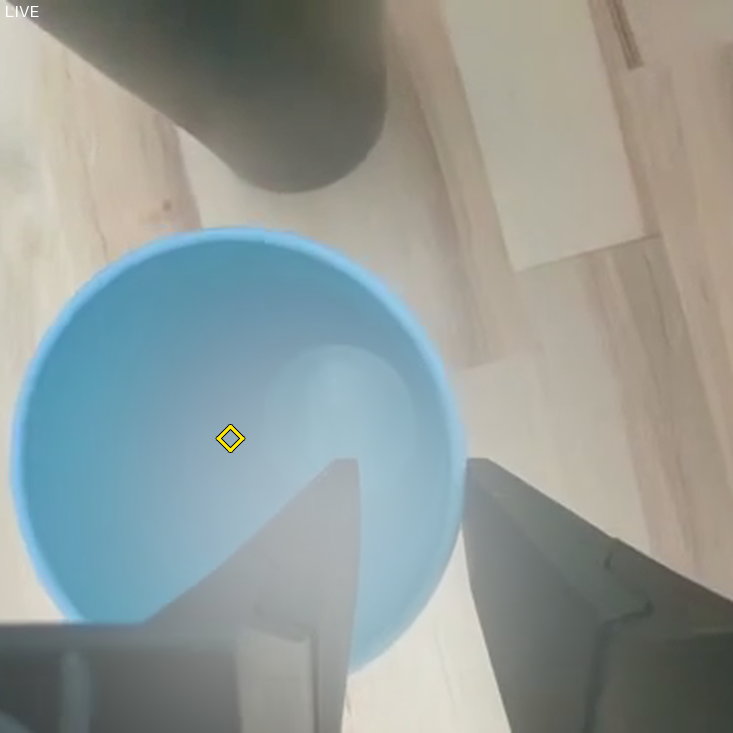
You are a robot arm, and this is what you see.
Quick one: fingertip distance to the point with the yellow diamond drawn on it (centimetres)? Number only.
8.9
